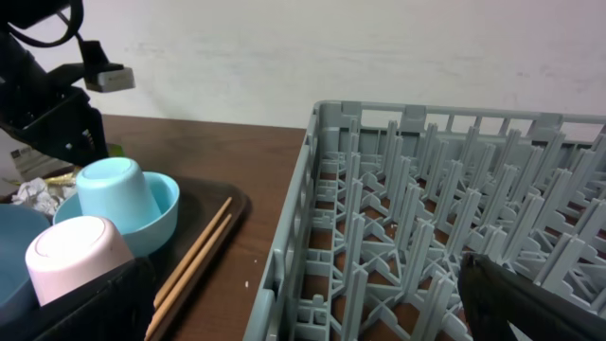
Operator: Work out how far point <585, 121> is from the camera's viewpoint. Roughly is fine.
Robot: 41 cm or so.
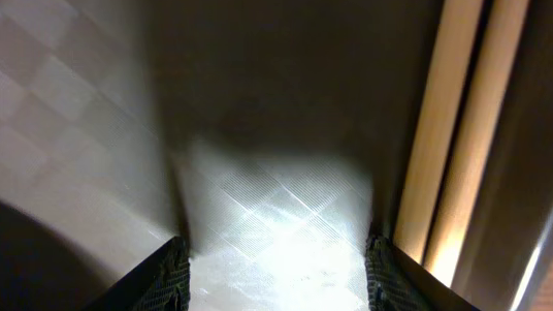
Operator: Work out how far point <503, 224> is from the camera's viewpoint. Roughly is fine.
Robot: 9 cm or so.
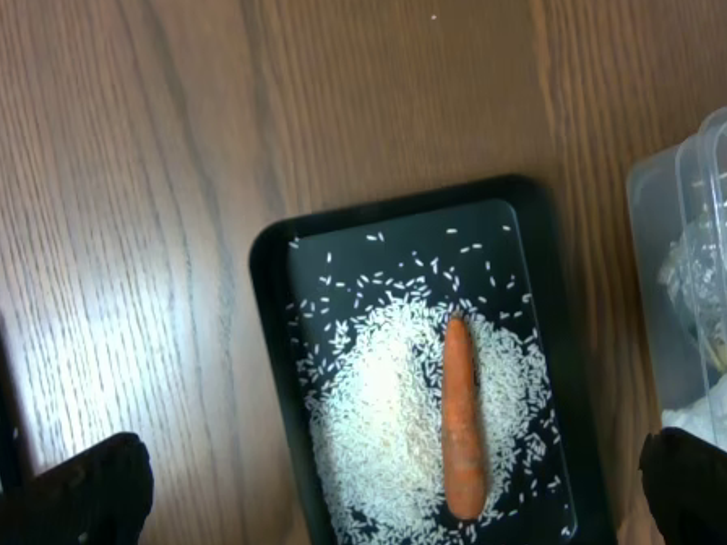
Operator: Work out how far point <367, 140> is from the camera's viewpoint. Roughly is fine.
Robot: 36 cm or so.
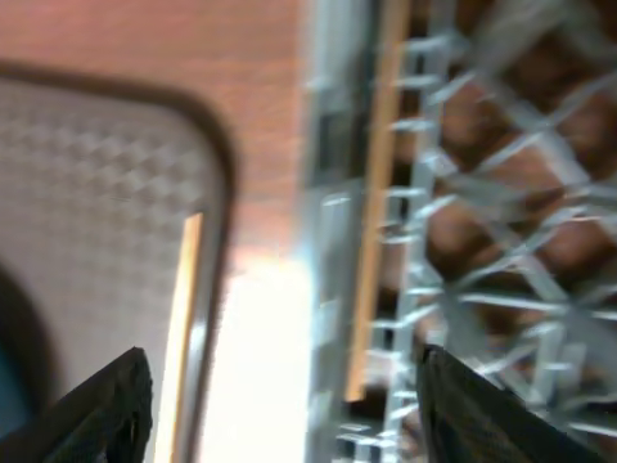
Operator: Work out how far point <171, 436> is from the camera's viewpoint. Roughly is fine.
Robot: 27 cm or so.
